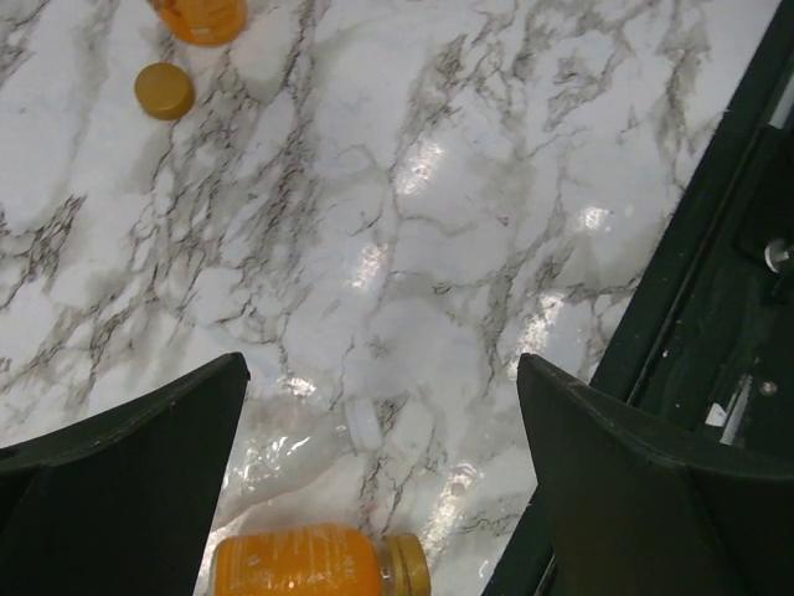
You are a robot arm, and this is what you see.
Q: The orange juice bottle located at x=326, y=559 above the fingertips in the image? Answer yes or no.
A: no
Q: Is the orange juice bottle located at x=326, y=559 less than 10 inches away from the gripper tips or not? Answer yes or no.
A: yes
